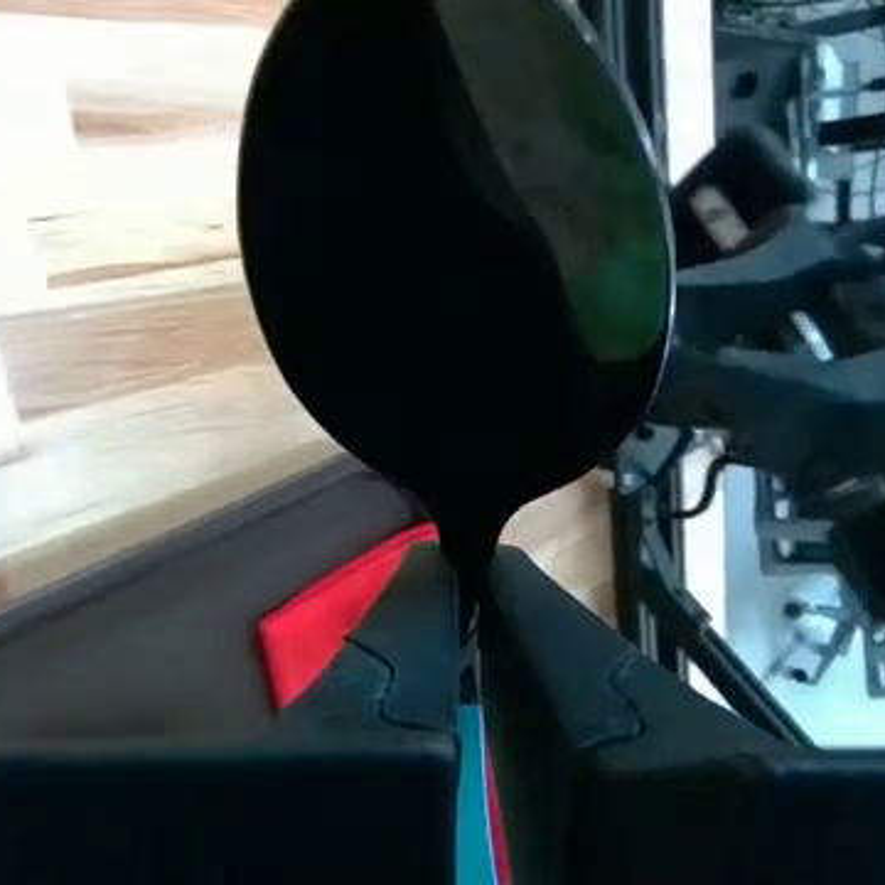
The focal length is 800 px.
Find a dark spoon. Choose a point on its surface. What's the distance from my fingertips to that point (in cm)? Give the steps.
Where the fingertips would meet: pixel (479, 589), depth ≈ 11.0 cm
Dark spoon: pixel (453, 212), depth ≈ 8.9 cm
Forward = object depth - fingertip depth = 8.9 - 11.0 = -2.1 cm
Right of the fingertips ≈ -0.5 cm
Down from the fingertips ≈ -4.6 cm
Distance = √(forward² + right² + down²) = √((-2.1)² + (-0.5)² + (-4.6)²) = 5.1 cm
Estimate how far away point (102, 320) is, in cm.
29.7
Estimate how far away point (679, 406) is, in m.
0.254
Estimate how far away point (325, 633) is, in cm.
37.6
